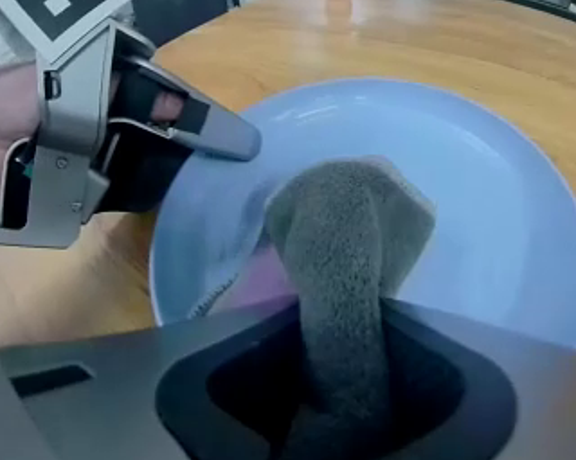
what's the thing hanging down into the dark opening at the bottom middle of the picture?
a grey fuzzy cloth

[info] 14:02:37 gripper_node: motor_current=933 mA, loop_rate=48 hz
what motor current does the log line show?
933 mA

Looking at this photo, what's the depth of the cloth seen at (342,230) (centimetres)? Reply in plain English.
Approximately 9.1 cm.

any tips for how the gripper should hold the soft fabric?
pinch it firmly and lift it slowly so it doesn't slip or drag other things along.

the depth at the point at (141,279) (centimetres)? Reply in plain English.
Depth: 18.4 cm.

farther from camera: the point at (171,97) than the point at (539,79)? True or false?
false

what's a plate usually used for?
it's normally used for serving or holding food.

